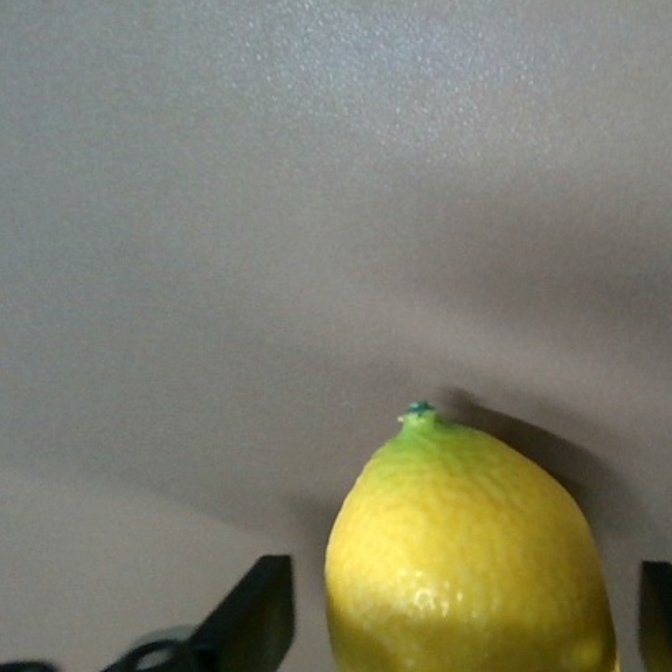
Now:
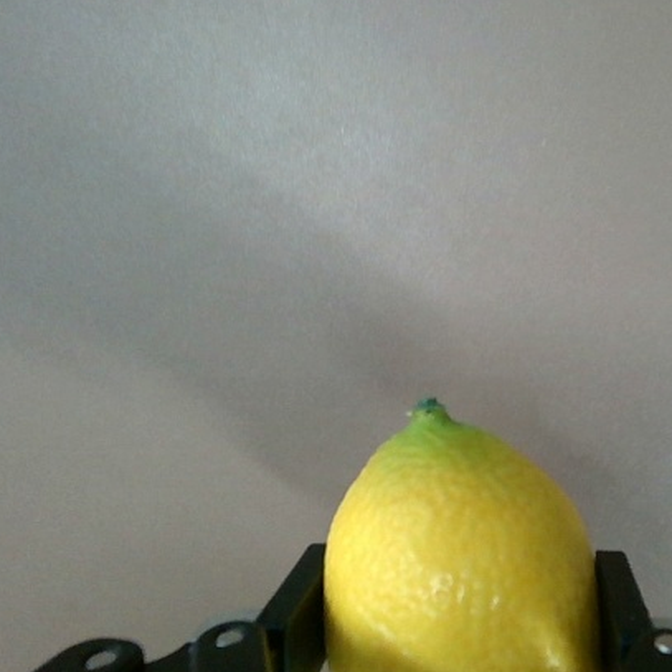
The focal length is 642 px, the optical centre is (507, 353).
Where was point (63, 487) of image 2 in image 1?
[154, 441]
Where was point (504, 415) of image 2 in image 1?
out of view
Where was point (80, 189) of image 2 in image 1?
out of view
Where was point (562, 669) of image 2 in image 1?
moved
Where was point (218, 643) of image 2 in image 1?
on the gripper
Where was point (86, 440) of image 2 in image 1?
[159, 370]
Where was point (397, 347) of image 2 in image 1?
[555, 104]
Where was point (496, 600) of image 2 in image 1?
moved
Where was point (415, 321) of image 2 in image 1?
[575, 48]
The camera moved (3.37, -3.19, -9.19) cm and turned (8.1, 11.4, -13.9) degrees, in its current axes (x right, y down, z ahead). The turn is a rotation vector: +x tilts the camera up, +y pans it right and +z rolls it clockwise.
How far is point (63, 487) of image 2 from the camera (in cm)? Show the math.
In image 1: (154, 441)
Lens distortion: small
Without the rotation = (154, 441) rotated by (-8.1, -11.4, 13.9) degrees = (-71, 435)
Shift in x = -71 − 63 = -134 px
Pixels from centre = -71 − 507 = -578 px
Depth = (focal length × move right − pixels from centre × move ahead) / shift = (642 × 3.37 − (-578) × (-9.19)) / (-134) = (2163.54 − 5311.82) / (-134) = -3148.28 / (-134) = 23.5 cm
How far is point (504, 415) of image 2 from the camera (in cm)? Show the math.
In image 1: out of view, so can't triangulate
Depth ≈ 24.6 cm
